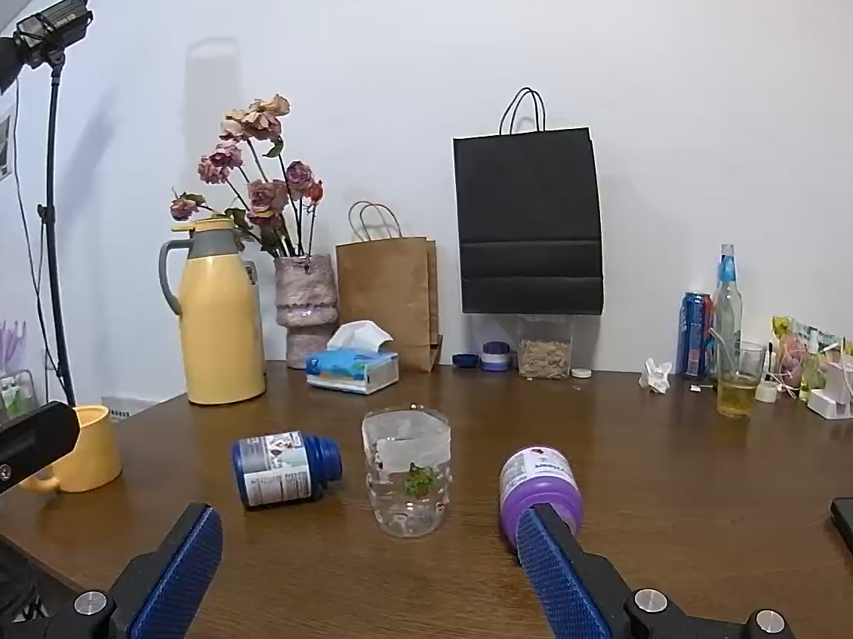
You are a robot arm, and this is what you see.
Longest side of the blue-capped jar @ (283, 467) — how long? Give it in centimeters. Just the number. 9.6
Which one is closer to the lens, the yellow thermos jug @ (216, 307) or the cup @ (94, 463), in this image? cup
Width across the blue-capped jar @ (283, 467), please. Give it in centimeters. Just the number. 6.3
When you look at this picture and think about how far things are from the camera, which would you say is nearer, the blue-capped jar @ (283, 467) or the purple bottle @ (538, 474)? purple bottle
